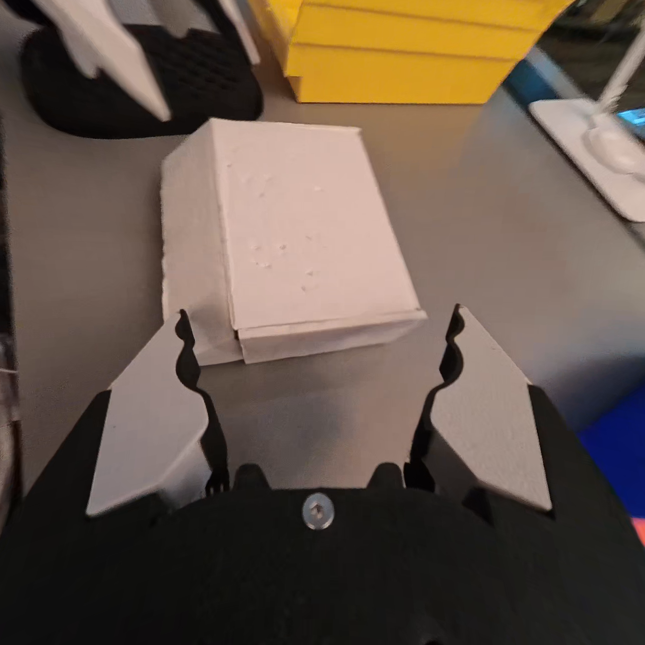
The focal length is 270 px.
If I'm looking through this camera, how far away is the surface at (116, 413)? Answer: 7.3 centimetres
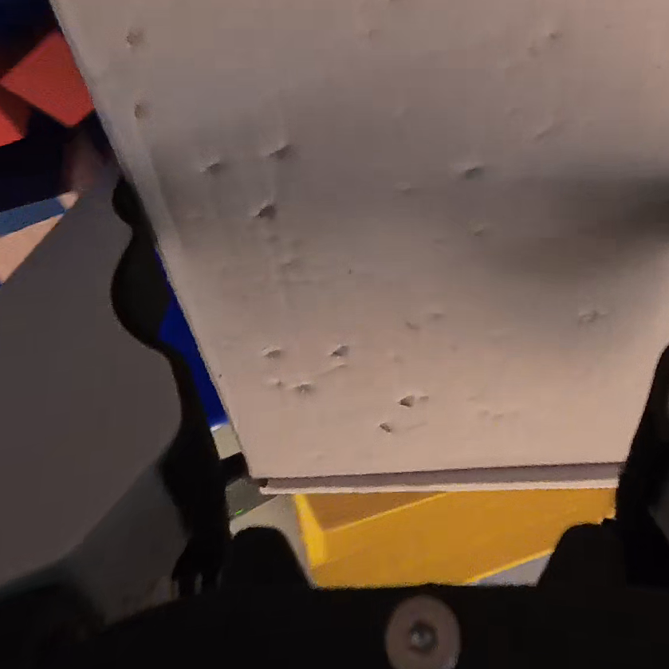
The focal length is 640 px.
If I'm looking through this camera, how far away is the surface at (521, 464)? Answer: 16.2 centimetres
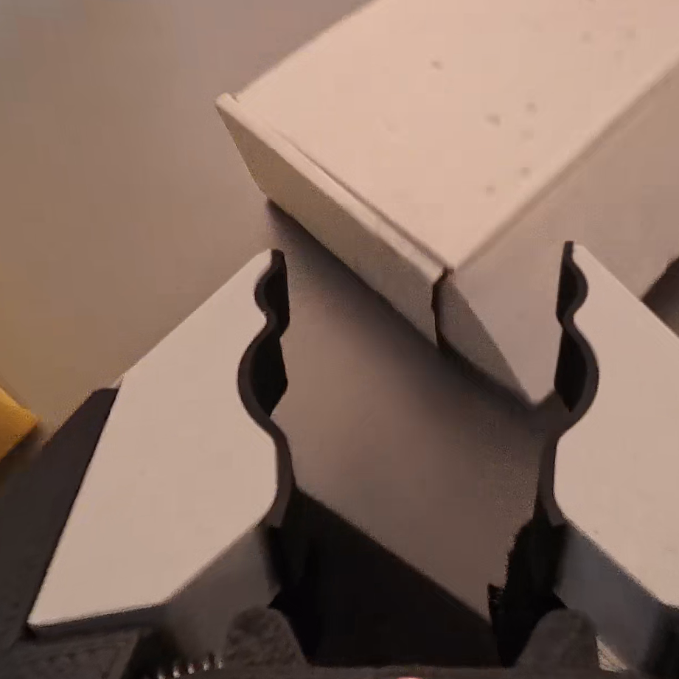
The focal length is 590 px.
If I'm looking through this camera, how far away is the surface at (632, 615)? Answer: 6.2 centimetres
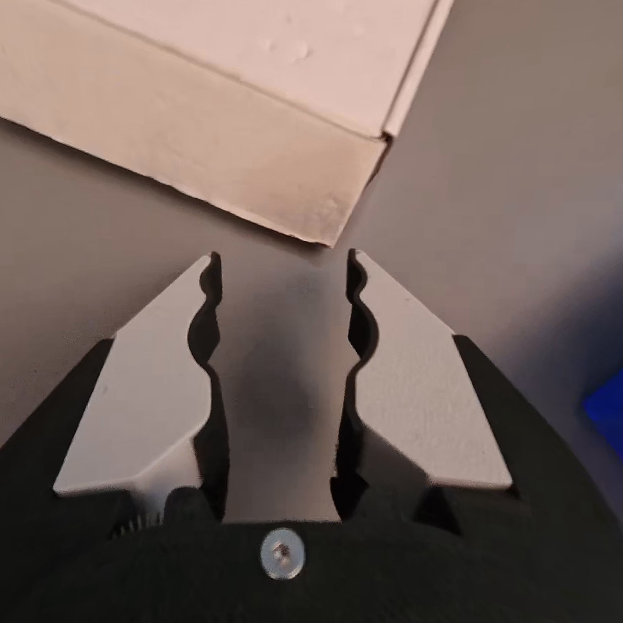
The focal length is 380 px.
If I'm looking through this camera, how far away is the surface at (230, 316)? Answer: 15.7 centimetres
